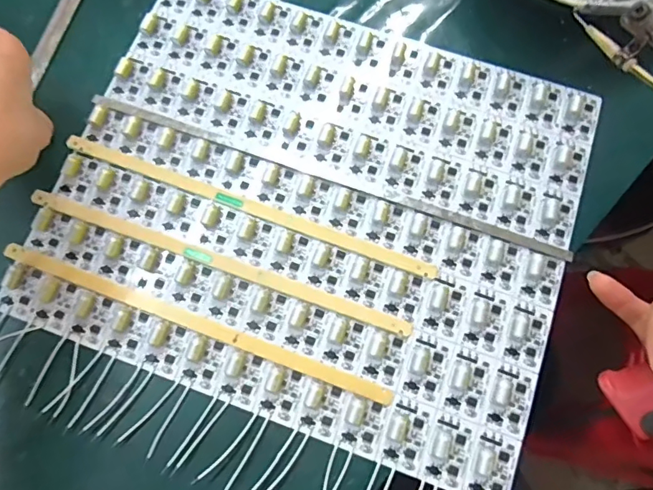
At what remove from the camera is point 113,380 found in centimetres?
26.5

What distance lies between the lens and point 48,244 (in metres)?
0.282

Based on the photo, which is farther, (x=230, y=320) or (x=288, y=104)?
(x=288, y=104)

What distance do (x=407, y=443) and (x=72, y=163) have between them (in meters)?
0.247

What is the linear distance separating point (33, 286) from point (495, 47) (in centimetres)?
34.5

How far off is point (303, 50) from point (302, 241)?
0.422ft

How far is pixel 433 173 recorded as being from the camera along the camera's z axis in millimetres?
285

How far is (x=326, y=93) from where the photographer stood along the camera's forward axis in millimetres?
306

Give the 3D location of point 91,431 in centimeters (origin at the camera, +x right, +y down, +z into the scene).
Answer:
(-12.2, 9.6, 25.5)

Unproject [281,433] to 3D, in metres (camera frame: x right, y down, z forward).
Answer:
(-0.024, 0.097, 0.257)

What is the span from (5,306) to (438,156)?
0.866 feet

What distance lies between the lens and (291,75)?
0.309 meters

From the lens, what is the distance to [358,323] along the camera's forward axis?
0.270 metres

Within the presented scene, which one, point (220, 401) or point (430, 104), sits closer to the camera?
point (220, 401)

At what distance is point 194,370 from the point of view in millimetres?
265

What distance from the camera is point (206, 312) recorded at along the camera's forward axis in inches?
10.74

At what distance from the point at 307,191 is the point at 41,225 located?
15.5cm

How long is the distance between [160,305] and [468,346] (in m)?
0.170

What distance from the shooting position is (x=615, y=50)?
0.245 meters

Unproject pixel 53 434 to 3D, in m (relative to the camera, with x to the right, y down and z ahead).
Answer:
(-0.141, 0.098, 0.256)
